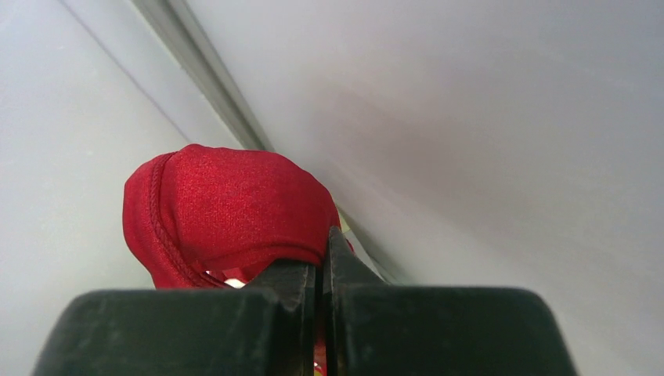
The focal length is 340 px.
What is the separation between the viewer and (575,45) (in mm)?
77

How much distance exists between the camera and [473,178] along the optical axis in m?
0.150

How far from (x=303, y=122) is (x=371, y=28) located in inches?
5.76

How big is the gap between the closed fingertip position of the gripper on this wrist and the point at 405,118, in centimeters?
6.4

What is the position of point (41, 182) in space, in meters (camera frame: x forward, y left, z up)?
(0.304, 0.260, 0.009)

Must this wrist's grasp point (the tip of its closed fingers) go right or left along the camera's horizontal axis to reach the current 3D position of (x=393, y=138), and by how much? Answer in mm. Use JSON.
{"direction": "right", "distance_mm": 37}

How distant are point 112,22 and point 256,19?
0.156 m

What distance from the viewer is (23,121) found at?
26.6 cm

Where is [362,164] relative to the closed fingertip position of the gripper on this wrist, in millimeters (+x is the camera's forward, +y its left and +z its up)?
(88, -27, 38)

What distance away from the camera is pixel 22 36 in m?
0.237

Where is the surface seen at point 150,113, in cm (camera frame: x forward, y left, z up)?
(33.8, 17.8, 7.9)

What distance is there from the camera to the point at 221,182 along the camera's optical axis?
0.375 feet

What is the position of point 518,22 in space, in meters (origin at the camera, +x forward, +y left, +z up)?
(0.083, -0.047, 0.042)

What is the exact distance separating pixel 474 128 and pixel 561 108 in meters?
0.034

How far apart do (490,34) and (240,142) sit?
1.276ft

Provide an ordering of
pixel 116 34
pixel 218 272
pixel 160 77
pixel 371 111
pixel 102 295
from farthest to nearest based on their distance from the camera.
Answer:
pixel 160 77 > pixel 116 34 > pixel 371 111 > pixel 218 272 > pixel 102 295

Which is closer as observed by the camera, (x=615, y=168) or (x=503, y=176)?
(x=615, y=168)

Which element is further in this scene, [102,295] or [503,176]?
[503,176]

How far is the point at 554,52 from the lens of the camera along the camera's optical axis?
8.1 cm

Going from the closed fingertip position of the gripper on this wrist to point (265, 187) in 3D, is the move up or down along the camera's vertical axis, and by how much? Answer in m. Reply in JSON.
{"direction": "up", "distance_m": 0.020}

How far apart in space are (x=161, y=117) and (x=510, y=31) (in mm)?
343

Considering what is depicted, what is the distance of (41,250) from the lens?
344 millimetres

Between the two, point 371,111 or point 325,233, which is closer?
point 325,233

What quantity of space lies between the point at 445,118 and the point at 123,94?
0.979 ft

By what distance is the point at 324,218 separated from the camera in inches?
4.91

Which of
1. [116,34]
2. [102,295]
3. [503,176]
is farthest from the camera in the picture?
[116,34]

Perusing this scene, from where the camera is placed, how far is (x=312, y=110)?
232 mm
